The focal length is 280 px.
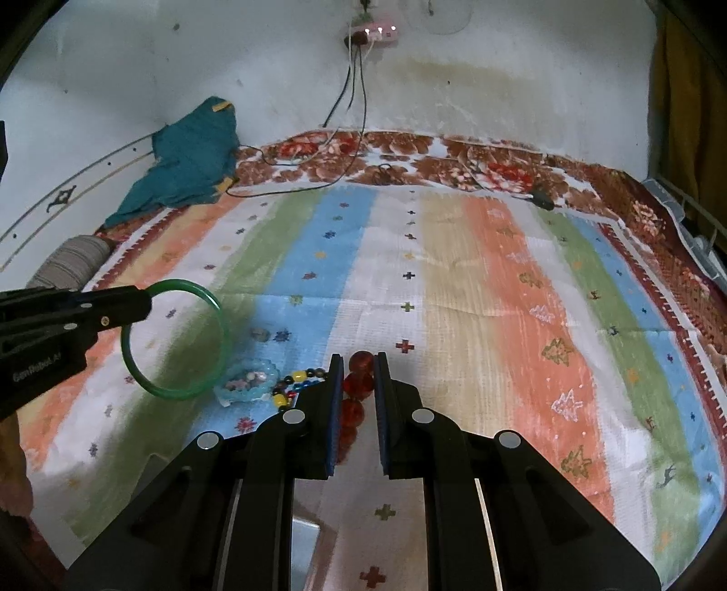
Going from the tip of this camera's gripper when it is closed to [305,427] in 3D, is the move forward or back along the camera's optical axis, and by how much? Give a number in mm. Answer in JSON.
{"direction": "back", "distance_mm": 58}

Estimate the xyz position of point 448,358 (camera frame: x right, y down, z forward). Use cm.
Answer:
(9.0, 6.5, 28.1)

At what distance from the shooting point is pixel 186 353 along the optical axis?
292mm

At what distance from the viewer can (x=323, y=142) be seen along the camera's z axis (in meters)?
0.852

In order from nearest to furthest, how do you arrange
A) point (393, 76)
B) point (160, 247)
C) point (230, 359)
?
point (230, 359)
point (160, 247)
point (393, 76)

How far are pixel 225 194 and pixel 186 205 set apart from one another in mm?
124

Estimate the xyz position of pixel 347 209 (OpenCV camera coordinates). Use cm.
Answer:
(-3.2, -17.8, 55.4)

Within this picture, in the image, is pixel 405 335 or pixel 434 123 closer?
pixel 405 335

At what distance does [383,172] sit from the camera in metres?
0.710

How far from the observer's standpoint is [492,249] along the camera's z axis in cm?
43.4

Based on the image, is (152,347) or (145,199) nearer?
(152,347)

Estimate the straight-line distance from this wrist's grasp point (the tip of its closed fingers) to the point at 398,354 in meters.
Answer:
0.166

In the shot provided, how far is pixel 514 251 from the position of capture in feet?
1.414

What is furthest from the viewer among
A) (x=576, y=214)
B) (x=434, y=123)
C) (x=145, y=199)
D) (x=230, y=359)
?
(x=434, y=123)

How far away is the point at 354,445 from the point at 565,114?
1.113m

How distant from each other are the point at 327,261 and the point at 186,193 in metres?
0.596

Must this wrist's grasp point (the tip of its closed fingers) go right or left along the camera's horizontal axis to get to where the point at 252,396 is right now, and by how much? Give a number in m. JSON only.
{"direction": "left", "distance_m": 0.114}

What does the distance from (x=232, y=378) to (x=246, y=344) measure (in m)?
0.049

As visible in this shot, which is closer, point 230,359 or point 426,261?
point 230,359

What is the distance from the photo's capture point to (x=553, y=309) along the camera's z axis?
32.3cm

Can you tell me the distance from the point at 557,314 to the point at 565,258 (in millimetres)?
175

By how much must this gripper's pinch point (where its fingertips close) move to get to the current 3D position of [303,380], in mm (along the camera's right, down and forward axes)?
(-61, 48, 142)

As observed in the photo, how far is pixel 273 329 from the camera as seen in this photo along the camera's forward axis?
32.6 cm

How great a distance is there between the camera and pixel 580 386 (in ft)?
0.775

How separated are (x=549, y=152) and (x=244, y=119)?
1138mm

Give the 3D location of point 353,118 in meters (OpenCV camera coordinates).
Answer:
(-0.032, -0.612, 0.821)

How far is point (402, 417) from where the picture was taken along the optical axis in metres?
0.080
